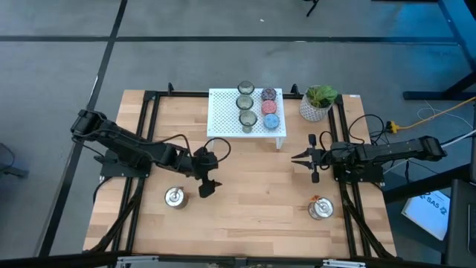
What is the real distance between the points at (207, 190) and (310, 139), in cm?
43.9
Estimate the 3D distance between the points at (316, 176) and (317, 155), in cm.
8.6
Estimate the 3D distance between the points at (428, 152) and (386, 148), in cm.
13.2
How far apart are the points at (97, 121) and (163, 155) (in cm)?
22.4
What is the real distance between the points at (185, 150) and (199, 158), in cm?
6.0
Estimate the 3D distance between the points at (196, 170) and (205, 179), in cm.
13.3
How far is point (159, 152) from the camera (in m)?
0.727
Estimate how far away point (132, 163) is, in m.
0.901
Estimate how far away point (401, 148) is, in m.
0.825
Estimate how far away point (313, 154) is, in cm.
86.3
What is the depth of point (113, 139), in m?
0.682
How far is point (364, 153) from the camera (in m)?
0.853
